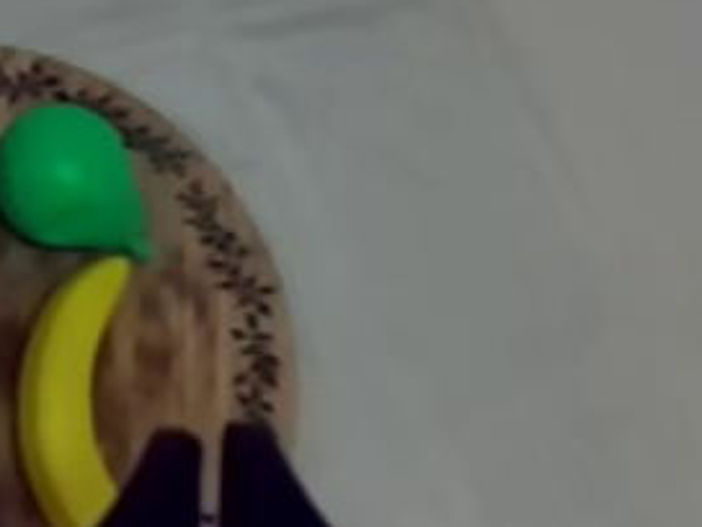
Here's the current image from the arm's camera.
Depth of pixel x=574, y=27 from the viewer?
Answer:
roughly 0.645 m
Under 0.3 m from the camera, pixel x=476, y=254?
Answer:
no
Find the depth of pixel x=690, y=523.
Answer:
roughly 0.572 m
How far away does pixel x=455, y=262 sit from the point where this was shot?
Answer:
roughly 0.570 m
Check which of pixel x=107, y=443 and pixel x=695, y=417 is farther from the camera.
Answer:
pixel x=695, y=417
